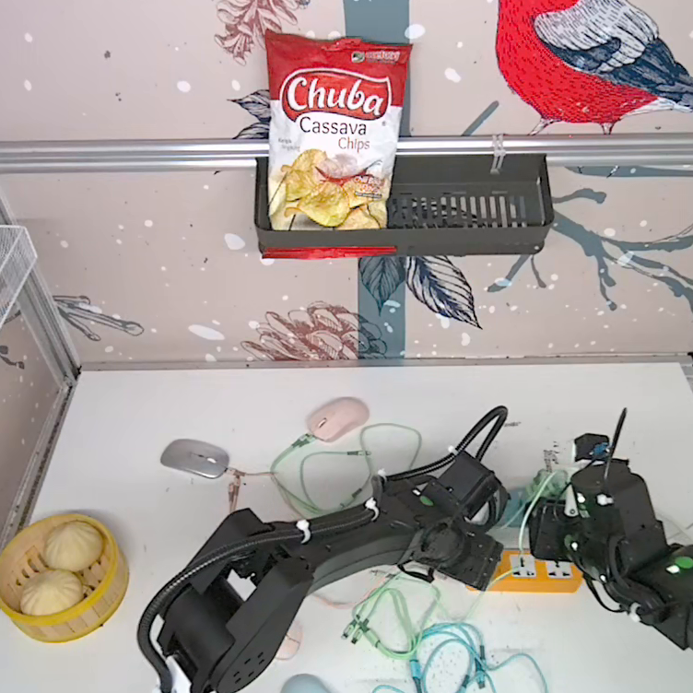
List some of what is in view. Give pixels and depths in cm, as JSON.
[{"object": "teal multi-head charging cable", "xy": [450, 663], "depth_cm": 88.0}, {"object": "silver wireless mouse", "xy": [204, 459], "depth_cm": 108.0}, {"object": "pink wireless mouse", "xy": [332, 418], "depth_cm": 111.5}, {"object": "Chuba cassava chips bag", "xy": [337, 102], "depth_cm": 84.4}, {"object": "yellow bamboo steamer basket", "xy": [61, 577], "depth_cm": 90.6}]
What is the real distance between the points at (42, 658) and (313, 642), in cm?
36.0
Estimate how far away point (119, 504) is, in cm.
104.6
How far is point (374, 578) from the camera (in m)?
0.955
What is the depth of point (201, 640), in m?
0.533
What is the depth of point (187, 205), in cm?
105.4
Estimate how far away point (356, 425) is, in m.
1.136
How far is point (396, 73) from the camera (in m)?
0.848
